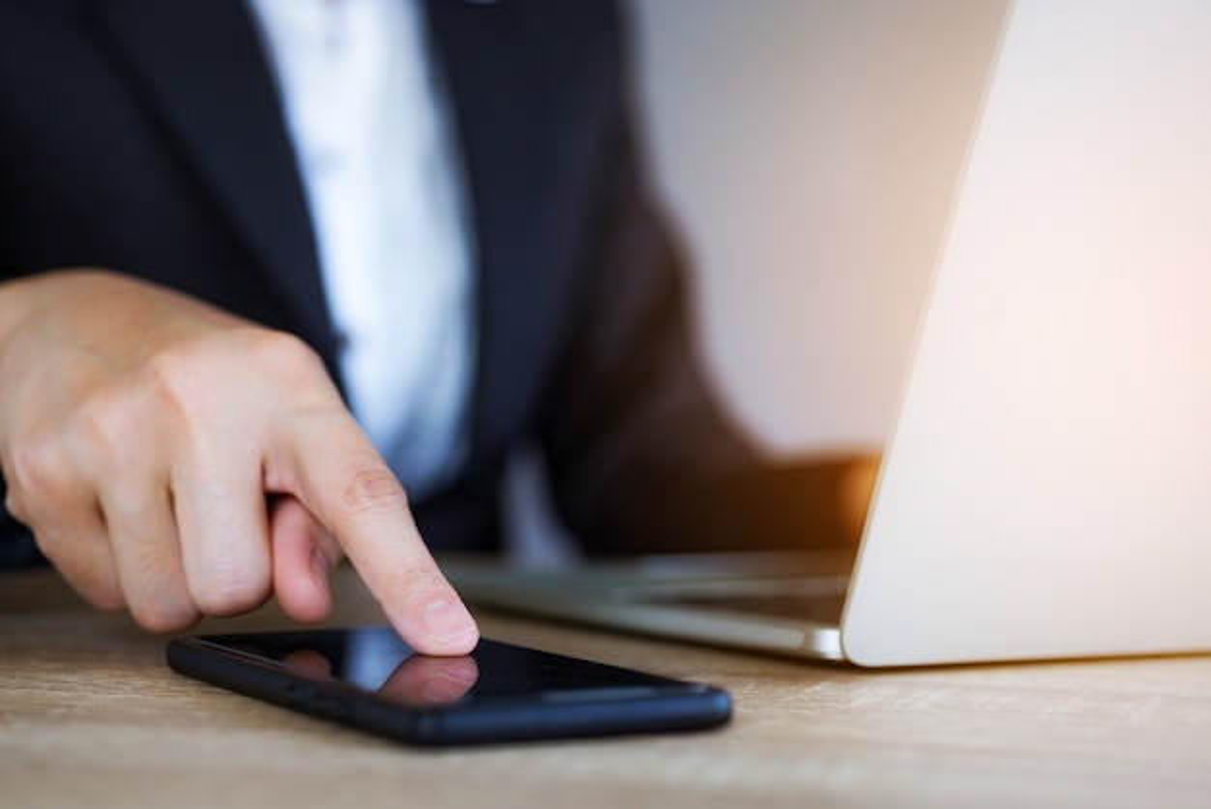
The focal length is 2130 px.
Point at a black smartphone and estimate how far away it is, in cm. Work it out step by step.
Position in the image: (447, 686)
Opposite edges: (169, 659), (730, 717)
Size in the image = √((730 − 169)² + (717 − 659)²) = 564 px
Physical size ≈ 13.5 cm
Distance = focal length × physical size ÷ size in the image = 2130 × 13.5 ÷ 564 = 51.0 cm
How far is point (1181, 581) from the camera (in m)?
0.630
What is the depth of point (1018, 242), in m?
0.570
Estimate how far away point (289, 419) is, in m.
0.620
